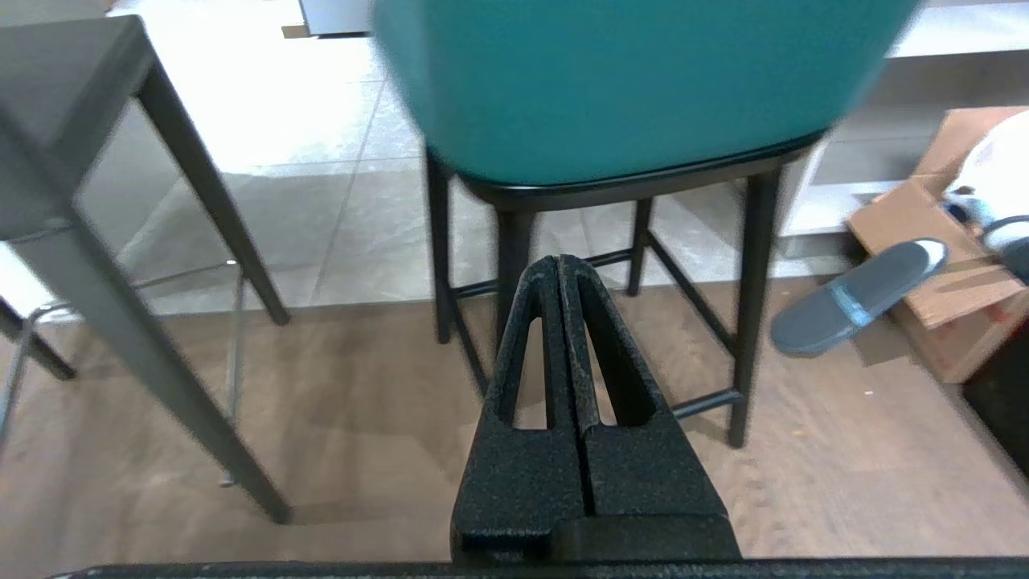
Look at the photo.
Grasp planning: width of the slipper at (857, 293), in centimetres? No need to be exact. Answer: 10 centimetres
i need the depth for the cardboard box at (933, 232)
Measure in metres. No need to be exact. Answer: 0.85 metres
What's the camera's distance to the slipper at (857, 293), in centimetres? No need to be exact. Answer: 87 centimetres
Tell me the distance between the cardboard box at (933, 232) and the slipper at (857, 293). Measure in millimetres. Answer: 156 millimetres
